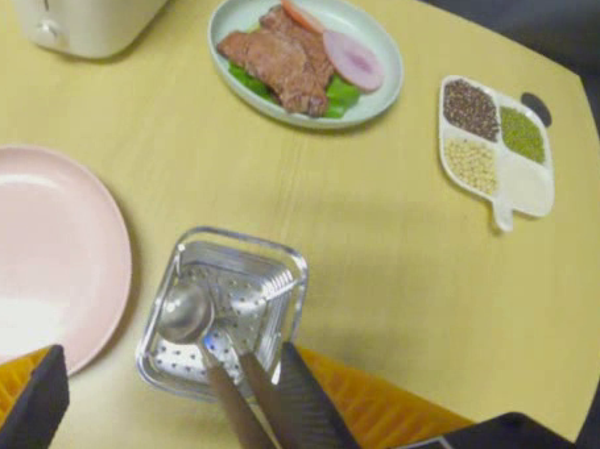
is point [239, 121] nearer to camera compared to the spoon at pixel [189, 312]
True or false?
false
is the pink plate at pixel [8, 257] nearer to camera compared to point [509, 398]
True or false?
true
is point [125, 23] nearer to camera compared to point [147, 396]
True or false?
false
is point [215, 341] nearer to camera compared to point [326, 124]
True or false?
true
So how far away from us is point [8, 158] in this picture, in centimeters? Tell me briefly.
Approximately 29.0 centimeters.
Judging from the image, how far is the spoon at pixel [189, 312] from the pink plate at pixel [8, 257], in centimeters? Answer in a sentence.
The distance is about 15.8 centimeters.
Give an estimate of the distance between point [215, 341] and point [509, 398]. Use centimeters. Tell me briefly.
Somewhere around 29.5 centimeters.
